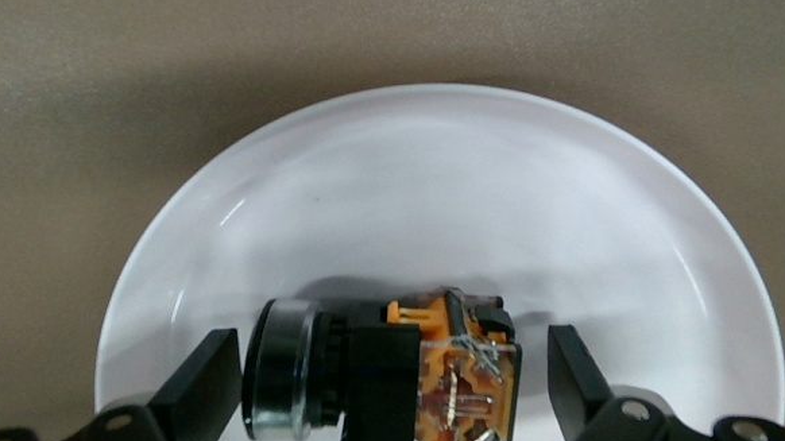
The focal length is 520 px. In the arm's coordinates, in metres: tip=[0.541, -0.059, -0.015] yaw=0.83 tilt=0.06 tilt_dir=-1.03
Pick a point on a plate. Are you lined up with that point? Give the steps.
Plate: pixel (387, 192)
Going straight down, the gripper lands at: (393, 336)
Offset right in the image ≈ 0.000 m
Offset up in the image ≈ 0.050 m
Image right, in the arm's axes = (cos(yaw), sin(yaw)) = (cos(0.83), sin(0.83)) = (0.675, 0.738)
Image up, in the arm's axes = (-sin(yaw), cos(yaw)) = (-0.738, 0.675)
Move = offset right × image right + offset up × image up = 0.000 × (0.675, 0.738) + 0.050 × (-0.738, 0.675) = (-0.037, 0.034) m
Goal = tip + move = (0.541, -0.059) + (-0.037, 0.034) = (0.504, -0.025) m
Distance to move = √((-0.037)² + 0.034²) = 0.050 m
Lined up (within 0.02 m)? 0.050 ≥ 0.02, so no
